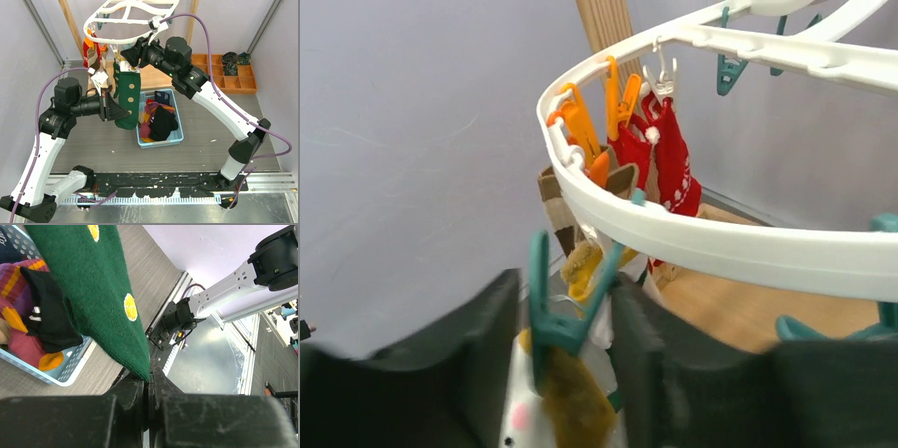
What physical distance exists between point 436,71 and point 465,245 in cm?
30.0

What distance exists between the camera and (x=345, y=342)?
0.647 meters

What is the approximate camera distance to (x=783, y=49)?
227 mm

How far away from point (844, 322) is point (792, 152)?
0.817 feet

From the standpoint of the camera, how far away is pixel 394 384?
4.4 cm

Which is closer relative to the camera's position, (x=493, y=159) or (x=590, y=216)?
(x=590, y=216)

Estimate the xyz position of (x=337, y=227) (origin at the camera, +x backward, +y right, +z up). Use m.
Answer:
(-0.564, -0.383, -0.005)

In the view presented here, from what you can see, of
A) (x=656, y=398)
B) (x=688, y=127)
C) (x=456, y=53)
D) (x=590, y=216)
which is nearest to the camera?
(x=656, y=398)

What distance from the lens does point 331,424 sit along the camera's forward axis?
3.5 cm

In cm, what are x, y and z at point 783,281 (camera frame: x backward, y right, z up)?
(-10.7, 4.7, -1.5)

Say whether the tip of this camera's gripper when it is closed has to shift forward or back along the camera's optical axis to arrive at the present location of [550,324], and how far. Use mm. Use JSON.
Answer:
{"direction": "back", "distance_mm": 20}

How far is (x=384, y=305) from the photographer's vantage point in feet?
2.183

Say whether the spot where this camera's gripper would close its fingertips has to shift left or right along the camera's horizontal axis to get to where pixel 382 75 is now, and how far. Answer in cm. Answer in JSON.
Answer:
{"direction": "left", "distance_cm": 27.6}

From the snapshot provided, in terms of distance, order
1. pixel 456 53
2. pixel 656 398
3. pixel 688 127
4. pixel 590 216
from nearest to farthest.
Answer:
pixel 656 398, pixel 590 216, pixel 456 53, pixel 688 127

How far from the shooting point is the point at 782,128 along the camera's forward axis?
2.002 feet

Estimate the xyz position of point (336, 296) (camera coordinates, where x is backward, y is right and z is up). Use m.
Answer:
(-0.604, -0.415, -0.114)

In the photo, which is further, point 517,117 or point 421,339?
point 517,117

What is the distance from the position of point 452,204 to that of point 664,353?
2.134ft

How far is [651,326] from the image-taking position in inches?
3.57

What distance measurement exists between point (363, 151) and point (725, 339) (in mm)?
575

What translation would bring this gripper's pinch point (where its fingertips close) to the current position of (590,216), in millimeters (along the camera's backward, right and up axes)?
(-6, 11, 23)

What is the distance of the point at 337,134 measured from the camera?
1.692 feet

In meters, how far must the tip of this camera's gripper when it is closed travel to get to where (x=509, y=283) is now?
0.030

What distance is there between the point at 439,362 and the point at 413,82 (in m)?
0.583

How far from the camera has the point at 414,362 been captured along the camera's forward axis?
2.49 inches

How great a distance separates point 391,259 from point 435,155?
0.189m
